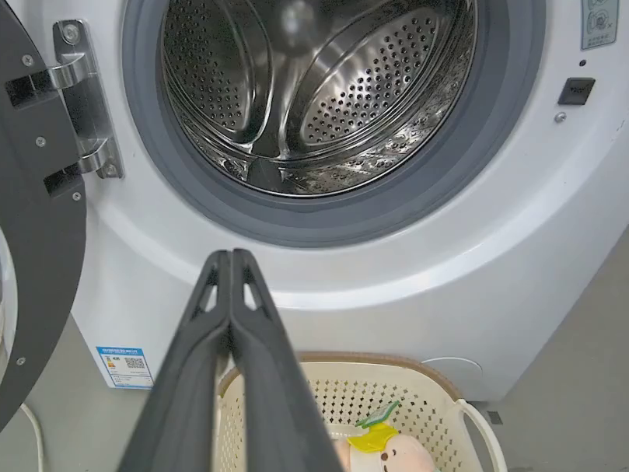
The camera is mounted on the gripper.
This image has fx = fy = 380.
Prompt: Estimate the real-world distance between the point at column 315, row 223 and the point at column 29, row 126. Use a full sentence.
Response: The Euclidean distance from the point at column 315, row 223 to the point at column 29, row 126 measures 28.7 centimetres.

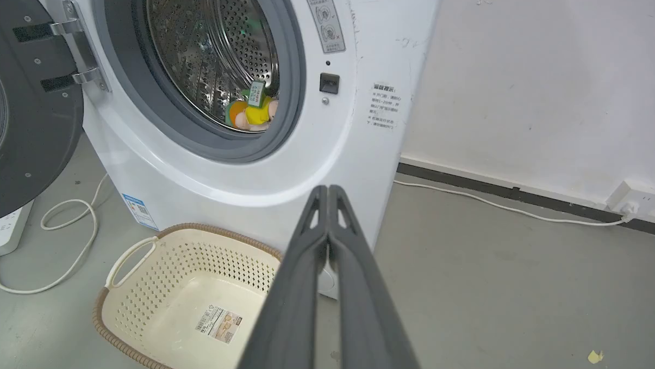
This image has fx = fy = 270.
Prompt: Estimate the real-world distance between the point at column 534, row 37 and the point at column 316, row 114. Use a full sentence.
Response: The Euclidean distance from the point at column 534, row 37 to the point at column 316, row 114 measures 63.1 centimetres.

